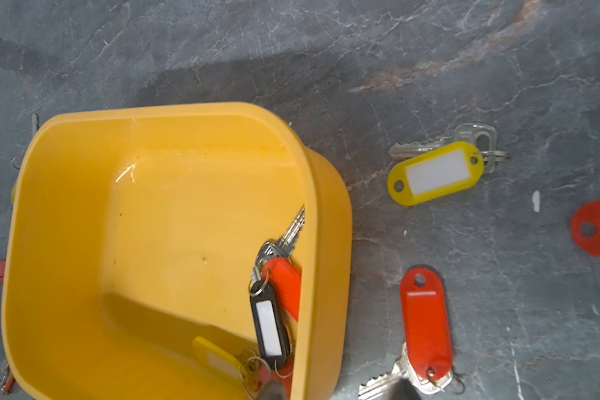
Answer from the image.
**After a left-right flip of the image, is the black-tagged key @ (x=271, y=331) to the right or left of the yellow-tagged key @ (x=444, y=171)?
A: left
B: right**
B

**If this picture were rotated 90 degrees clockwise, which of the yellow-tagged key @ (x=444, y=171) or the black-tagged key @ (x=271, y=331) would be further left?
A: the black-tagged key
B: the yellow-tagged key**
A

**In the camera image, which way does the gripper travel when it goes straight from the black-tagged key @ (x=271, y=331) over to the red-tagged key @ (x=422, y=292): left or right?
A: right
B: left**
A

**With pixel x growing to the right, is the yellow-tagged key @ (x=444, y=171)'s x-coordinate smaller or larger than the gripper's in the camera image?
A: smaller
B: larger**
B

**Dragging the red-tagged key @ (x=422, y=292) to the right in the image: toward the centre or away from the centre?
A: toward the centre
B: away from the centre**
B

